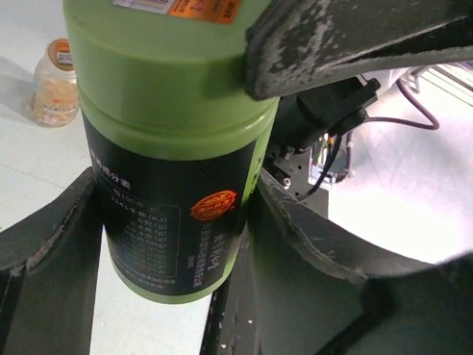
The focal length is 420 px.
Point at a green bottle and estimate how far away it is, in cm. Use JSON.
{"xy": [163, 3], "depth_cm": 8.6}
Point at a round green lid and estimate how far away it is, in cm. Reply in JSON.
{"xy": [158, 44], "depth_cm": 7.6}
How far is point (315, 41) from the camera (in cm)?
6.9
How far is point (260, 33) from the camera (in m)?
0.068
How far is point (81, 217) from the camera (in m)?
0.105
